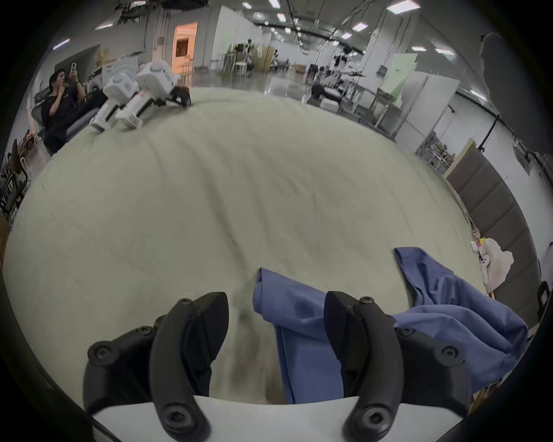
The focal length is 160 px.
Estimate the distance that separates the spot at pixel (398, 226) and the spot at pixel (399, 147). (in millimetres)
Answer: It's about 614 millimetres.
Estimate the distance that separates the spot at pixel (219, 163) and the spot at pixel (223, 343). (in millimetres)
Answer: It's about 208 millimetres.
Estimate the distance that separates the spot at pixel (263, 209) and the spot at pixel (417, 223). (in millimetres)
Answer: It's about 297 millimetres.
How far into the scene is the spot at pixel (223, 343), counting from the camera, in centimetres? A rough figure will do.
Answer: Estimated at 9 centimetres.
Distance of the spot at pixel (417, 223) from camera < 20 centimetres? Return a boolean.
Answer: false
